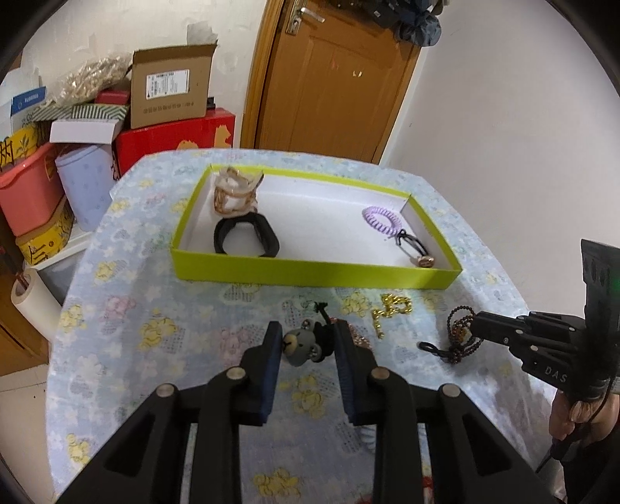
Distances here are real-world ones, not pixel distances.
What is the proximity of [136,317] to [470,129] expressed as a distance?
4.641 feet

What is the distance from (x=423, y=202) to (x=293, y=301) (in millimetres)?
338

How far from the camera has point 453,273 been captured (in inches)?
8.42

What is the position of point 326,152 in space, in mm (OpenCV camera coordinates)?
(104, -581, 1127)

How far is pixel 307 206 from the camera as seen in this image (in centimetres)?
28.4

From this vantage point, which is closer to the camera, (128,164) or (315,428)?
(315,428)

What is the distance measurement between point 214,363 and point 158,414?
3.44 inches

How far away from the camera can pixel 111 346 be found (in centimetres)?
12.0

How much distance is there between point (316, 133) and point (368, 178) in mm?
770

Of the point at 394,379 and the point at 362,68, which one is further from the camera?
the point at 362,68

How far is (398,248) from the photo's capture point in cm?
26.6

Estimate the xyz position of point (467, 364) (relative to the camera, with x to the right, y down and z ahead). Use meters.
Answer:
(0.153, 0.094, 0.173)

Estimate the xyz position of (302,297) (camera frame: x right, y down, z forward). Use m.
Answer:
(-0.003, 0.026, 0.191)

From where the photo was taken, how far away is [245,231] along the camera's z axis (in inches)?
8.97

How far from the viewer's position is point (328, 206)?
29.4cm

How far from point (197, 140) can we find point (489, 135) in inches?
50.42

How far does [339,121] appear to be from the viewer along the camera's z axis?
39.77 inches

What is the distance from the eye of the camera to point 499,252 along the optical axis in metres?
0.901

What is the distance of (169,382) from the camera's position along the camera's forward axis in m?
0.120

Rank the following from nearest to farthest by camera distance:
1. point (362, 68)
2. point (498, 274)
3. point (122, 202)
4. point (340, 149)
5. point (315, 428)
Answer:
point (315, 428) → point (122, 202) → point (498, 274) → point (362, 68) → point (340, 149)

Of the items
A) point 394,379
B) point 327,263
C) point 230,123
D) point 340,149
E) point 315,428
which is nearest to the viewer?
point 394,379

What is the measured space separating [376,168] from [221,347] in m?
0.437
